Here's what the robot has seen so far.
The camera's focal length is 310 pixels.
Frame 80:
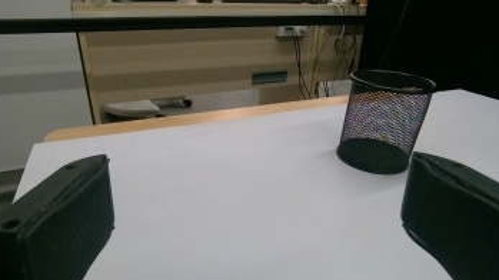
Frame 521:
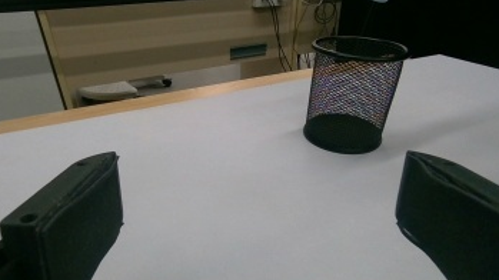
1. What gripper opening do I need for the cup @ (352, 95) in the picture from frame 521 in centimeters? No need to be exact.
8 cm
